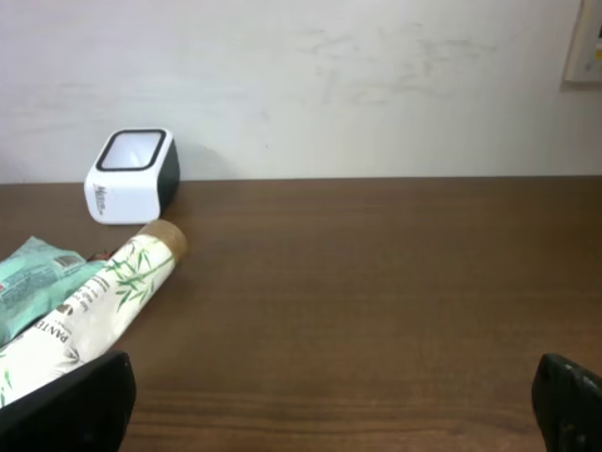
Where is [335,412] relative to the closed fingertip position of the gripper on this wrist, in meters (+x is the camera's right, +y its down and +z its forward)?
(0.017, 0.092, 0.181)

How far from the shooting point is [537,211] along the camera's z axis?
1.664 ft

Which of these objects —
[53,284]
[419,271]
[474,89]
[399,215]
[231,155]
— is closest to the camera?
[53,284]

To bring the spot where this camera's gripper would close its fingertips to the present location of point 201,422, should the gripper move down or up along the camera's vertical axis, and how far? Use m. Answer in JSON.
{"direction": "down", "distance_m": 0.097}

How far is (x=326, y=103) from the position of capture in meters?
0.578

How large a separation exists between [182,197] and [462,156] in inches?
16.50

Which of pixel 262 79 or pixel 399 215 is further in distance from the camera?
pixel 262 79

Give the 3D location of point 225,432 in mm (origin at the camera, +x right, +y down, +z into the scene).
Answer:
(-49, 135, 269)

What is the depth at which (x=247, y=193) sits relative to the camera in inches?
23.41

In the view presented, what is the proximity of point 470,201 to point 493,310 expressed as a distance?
0.745ft

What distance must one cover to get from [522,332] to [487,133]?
0.352 m

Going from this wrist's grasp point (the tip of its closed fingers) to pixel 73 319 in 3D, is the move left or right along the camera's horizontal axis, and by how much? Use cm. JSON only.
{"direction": "left", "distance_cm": 17.4}

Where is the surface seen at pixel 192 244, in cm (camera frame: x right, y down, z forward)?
(-12.4, 2.1, 48.2)

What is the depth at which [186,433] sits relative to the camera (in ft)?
0.888

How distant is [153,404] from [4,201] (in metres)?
0.480

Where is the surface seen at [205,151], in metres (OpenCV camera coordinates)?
(-0.143, -0.113, 0.626)

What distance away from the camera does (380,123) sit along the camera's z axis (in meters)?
0.586

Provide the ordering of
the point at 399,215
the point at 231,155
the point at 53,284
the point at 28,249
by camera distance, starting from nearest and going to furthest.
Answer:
the point at 53,284 < the point at 28,249 < the point at 399,215 < the point at 231,155

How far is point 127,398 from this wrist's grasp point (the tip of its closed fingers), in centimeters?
4.7

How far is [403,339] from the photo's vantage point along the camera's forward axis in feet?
1.079

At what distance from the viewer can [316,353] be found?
1.060ft

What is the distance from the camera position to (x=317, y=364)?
313 millimetres

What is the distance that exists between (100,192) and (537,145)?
608mm

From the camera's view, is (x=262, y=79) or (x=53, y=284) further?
(x=262, y=79)

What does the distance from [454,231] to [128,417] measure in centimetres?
44.2

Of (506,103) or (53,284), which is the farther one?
(506,103)

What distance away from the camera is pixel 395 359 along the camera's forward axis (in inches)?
12.29
